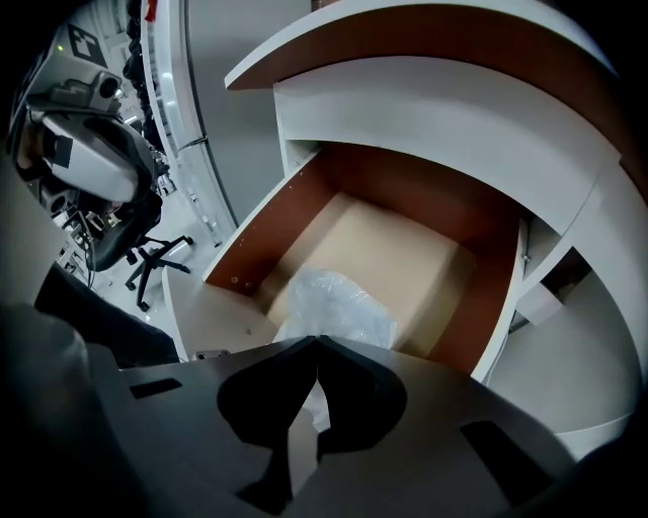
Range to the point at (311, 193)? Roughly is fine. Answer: 25 centimeters
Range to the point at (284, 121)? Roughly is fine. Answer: 15 centimeters
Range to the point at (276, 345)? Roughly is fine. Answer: 9 centimeters
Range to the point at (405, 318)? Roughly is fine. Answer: 18 centimeters
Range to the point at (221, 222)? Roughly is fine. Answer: 51 centimeters
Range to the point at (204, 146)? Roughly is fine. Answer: 32 centimeters
